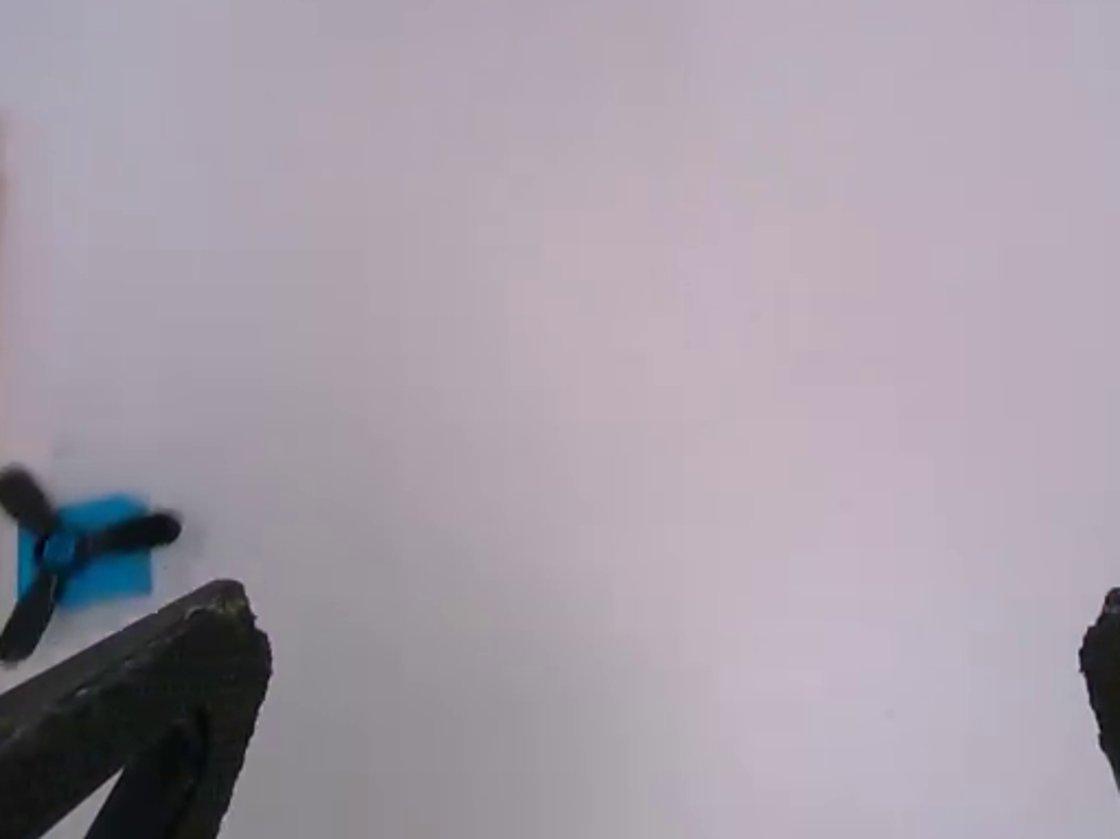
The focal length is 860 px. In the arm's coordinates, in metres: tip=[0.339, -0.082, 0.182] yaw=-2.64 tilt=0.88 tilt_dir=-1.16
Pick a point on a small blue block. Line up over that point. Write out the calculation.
Small blue block: pixel (115, 577)
Spot straight below the gripper: (599, 678)
Offset right in the image ~ -0.156 m
Offset up in the image ~ 0.028 m
Image right, in the arm's axes = (cos(yaw), sin(yaw)) = (cos(-2.64), sin(-2.64)) = (-0.877, -0.481)
Image up, in the arm's axes = (-sin(yaw), cos(yaw)) = (0.481, -0.877)
Move = offset right * image right + offset up * image up = -0.156 * (-0.877, -0.481) + 0.028 * (0.481, -0.877) = (0.150, 0.050) m
Goal = tip + move = (0.339, -0.082) + (0.150, 0.050) = (0.489, -0.032) m
Length of the move = sqrt(0.150**2 + 0.050**2) = 0.158 m
Lined up before the move (within 0.02 m)? 0.158 >= 0.02, so no
